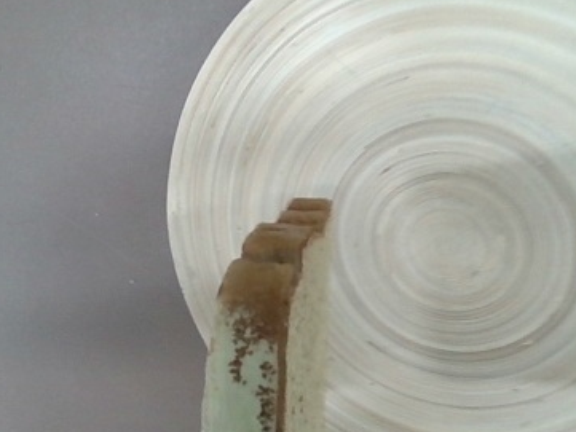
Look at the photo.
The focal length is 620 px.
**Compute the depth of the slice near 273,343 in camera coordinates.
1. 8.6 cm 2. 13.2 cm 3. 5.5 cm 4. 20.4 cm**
2

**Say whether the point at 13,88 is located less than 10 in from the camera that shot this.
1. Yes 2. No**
2

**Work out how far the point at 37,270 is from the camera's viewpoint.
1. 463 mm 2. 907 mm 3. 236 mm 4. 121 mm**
1

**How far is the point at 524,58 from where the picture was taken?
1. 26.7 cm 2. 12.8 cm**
1

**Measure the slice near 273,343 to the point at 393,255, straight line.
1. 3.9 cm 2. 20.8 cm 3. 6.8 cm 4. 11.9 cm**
2

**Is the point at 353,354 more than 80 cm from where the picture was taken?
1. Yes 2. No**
2

